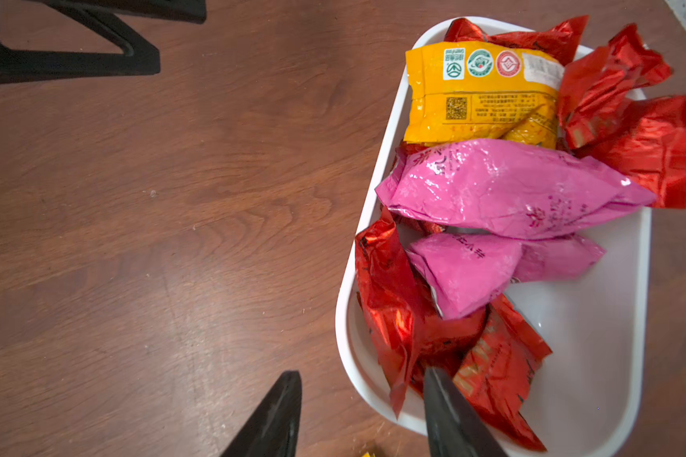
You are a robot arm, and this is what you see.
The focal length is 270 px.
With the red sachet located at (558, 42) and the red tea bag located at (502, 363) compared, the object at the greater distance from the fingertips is the red sachet.
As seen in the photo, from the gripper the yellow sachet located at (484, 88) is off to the right.
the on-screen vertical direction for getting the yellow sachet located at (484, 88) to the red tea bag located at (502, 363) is down
